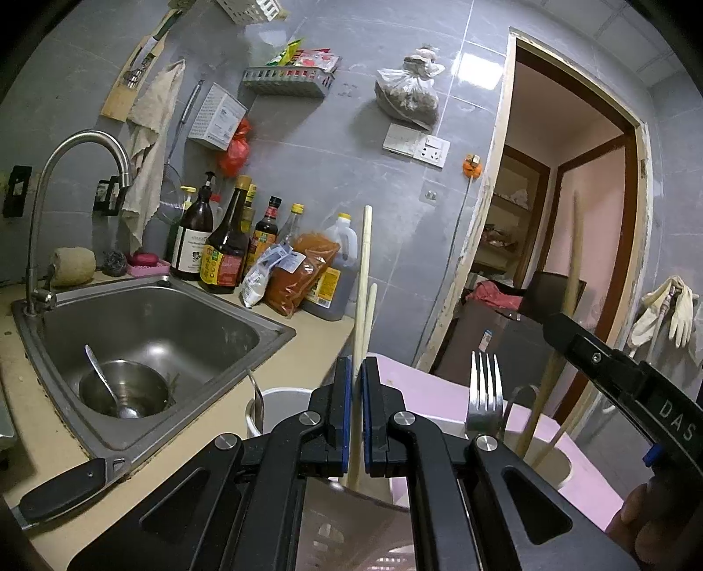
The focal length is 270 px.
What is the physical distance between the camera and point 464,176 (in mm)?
637

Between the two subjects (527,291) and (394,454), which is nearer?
(394,454)

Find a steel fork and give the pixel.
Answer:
[483,395]

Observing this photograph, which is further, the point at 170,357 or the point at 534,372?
the point at 534,372

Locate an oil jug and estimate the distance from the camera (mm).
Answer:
(334, 271), 617 mm

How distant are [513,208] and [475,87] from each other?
4.971ft

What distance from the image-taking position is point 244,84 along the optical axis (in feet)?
1.912

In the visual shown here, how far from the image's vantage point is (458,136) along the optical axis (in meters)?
0.618

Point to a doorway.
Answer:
(571, 219)

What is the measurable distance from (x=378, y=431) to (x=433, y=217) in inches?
26.52

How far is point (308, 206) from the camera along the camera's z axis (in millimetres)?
706

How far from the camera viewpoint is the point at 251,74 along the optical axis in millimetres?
553

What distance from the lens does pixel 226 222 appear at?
1.766ft

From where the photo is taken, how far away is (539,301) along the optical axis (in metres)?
1.316

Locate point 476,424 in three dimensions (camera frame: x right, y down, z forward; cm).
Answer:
(7.5, 7.8, 13.9)

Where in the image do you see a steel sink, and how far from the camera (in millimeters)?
(145, 325), 449 millimeters

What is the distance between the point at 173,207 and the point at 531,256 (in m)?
2.155

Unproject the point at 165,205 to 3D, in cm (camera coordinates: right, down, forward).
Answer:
(-46.0, -22.3, 51.8)

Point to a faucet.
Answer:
(85, 137)

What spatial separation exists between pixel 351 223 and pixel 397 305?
0.819 feet

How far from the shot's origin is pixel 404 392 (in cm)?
40.3

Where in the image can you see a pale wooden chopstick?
(363,282)
